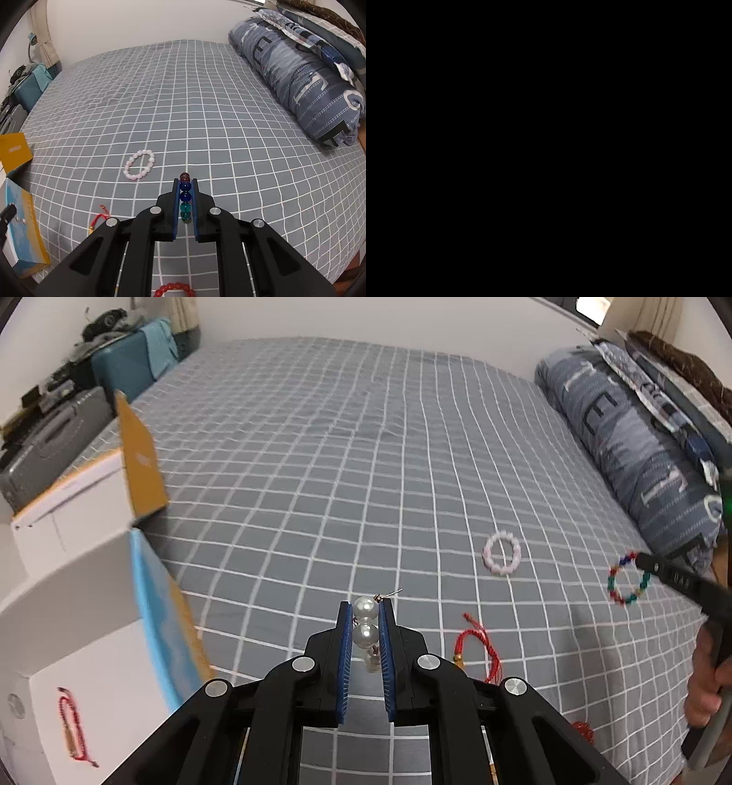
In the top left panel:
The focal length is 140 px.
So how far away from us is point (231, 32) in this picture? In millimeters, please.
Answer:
662 millimeters
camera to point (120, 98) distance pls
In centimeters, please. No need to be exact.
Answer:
47 centimeters
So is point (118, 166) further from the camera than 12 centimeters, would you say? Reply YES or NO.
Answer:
YES
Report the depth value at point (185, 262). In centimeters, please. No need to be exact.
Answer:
18 centimeters
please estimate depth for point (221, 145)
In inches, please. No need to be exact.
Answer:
13 inches
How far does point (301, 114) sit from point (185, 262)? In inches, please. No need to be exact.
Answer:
21 inches
